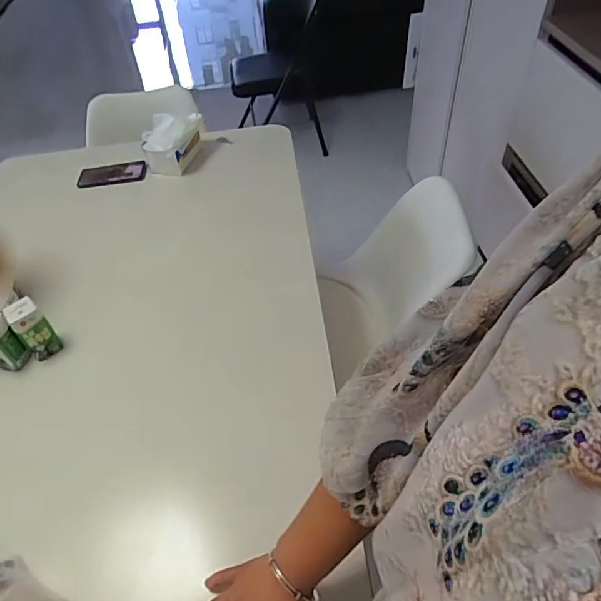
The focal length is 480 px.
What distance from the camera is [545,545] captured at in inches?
8.56

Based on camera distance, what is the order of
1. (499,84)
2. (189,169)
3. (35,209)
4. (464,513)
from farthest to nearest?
(499,84) > (189,169) > (35,209) > (464,513)

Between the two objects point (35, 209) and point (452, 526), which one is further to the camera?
point (35, 209)

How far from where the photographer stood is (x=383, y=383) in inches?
18.01

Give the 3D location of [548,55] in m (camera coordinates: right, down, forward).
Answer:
(0.587, -0.580, 1.181)

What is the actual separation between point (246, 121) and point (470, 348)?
7.571 ft

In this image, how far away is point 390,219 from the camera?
3.623ft

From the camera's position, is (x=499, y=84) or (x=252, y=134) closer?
(x=252, y=134)

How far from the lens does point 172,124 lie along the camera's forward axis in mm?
1104

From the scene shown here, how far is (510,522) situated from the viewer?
8.89 inches

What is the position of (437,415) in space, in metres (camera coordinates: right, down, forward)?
(0.092, 0.077, 0.327)

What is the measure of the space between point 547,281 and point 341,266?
1031 mm

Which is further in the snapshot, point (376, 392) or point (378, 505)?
point (376, 392)

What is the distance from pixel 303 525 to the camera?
18.50 inches

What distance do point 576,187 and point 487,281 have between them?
0.066m

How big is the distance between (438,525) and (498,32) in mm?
1371

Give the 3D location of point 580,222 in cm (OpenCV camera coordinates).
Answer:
(13.9, -3.9, 24.7)

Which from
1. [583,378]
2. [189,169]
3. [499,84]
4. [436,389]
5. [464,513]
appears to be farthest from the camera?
[499,84]

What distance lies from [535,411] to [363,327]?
1020 mm

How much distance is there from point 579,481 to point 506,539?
0.045 metres

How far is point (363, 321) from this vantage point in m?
1.261

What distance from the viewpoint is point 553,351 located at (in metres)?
0.243

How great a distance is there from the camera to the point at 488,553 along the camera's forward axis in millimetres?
235
